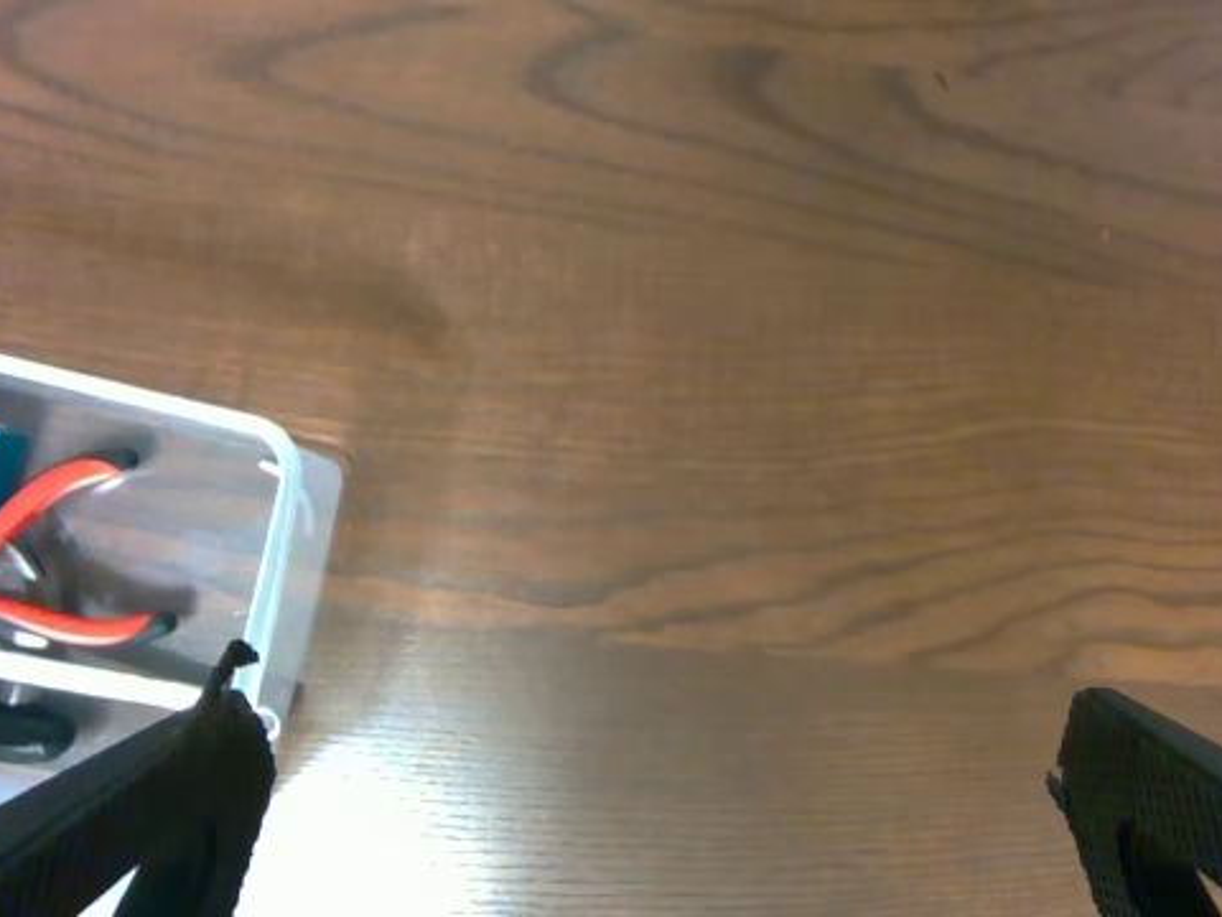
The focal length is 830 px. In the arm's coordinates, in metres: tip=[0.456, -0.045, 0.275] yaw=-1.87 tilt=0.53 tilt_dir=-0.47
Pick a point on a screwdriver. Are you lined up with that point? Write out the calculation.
Screwdriver: at (6, 734)
Where the gripper would land: (600, 590)
Gap right in the image ≈ -0.239 m
Gap up in the image ≈ -0.056 m
Image right, in the arm's axes = (cos(yaw), sin(yaw)) = (cos(-1.87), sin(-1.87)) = (-0.295, -0.956)
Image up, in the arm's axes = (-sin(yaw), cos(yaw)) = (0.956, -0.295)
Move = gap right × image right + gap up × image up = -0.239 × (-0.295, -0.956) + (-0.056) × (0.956, -0.295) = (0.017, 0.245) m
Goal = tip + move = (0.456, -0.045) + (0.017, 0.245) = (0.473, 0.200) m
Distance to move = √(0.017² + 0.245²) = 0.246 m
Lined up (within 0.02 m)? 0.246 ≥ 0.02, so no
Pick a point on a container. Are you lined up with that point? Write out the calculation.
Container: at (197, 543)
Where the gripper would land: (600, 590)
Gap right in the image ≈ -0.179 m
Gap up in the image ≈ 0.020 m
Image right, in the arm's axes = (cos(yaw), sin(yaw)) = (cos(-1.87), sin(-1.87)) = (-0.295, -0.956)
Image up, in the arm's axes = (-sin(yaw), cos(yaw)) = (0.956, -0.295)
Move = gap right × image right + gap up × image up = -0.179 × (-0.295, -0.956) + 0.020 × (0.956, -0.295) = (0.072, 0.165) m
Goal = tip + move = (0.456, -0.045) + (0.072, 0.165) = (0.528, 0.120) m
Distance to move = √(0.072² + 0.165²) = 0.180 m
Lined up (within 0.02 m)? 0.180 ≥ 0.02, so no
